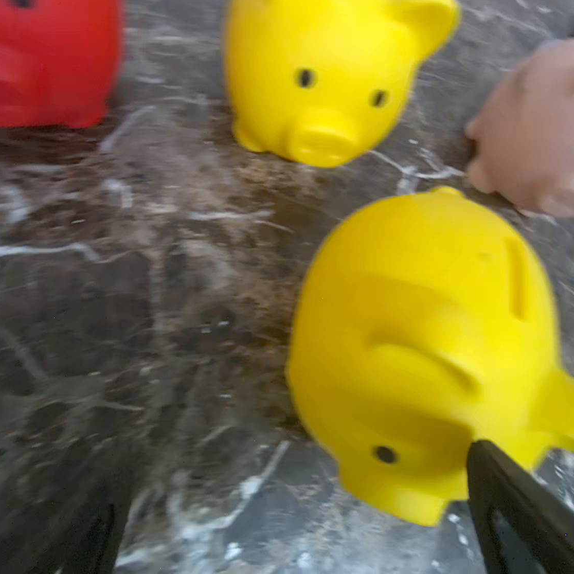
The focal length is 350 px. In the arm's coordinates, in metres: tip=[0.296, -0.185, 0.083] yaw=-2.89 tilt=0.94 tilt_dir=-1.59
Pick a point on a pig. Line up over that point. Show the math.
Pig: pixel (335, 32)
Spot straight below the gripper: (242, 448)
Error right in the picture ~ 0.010 m
Error up in the picture ~ 0.149 m
Picture right, in the arm's axes = (cos(yaw), sin(yaw)) = (cos(-2.89), sin(-2.89)) = (-0.969, -0.249)
Picture up, in the arm's axes = (-sin(yaw), cos(yaw)) = (0.249, -0.969)
Move = error right * picture right + error up * picture up = 0.010 * (-0.969, -0.249) + 0.149 * (0.249, -0.969) = (0.027, -0.147) m
New position = tip + move = (0.296, -0.185) + (0.027, -0.147) = (0.323, -0.332) m
Distance to move = sqrt(0.027**2 + (-0.147)**2) = 0.149 m
Already lined up (within 0.02 m)? 0.149 >= 0.02, so no
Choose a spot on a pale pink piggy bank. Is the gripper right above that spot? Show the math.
Pale pink piggy bank: pixel (571, 129)
Spot straight below the gripper: (242, 448)
Error right in the picture ~ 0.176 m
Error up in the picture ~ 0.164 m
Picture right, in the arm's axes = (cos(yaw), sin(yaw)) = (cos(-2.89), sin(-2.89)) = (-0.969, -0.249)
Picture up, in the arm's axes = (-sin(yaw), cos(yaw)) = (0.249, -0.969)
Move = error right * picture right + error up * picture up = 0.176 * (-0.969, -0.249) + 0.164 * (0.249, -0.969) = (-0.130, -0.203) m
New position = tip + move = (0.296, -0.185) + (-0.130, -0.203) = (0.166, -0.388) m
Distance to move = sqrt((-0.130)**2 + (-0.203)**2) = 0.241 m
Lined up (within 0.02 m)? 0.241 >= 0.02, so no
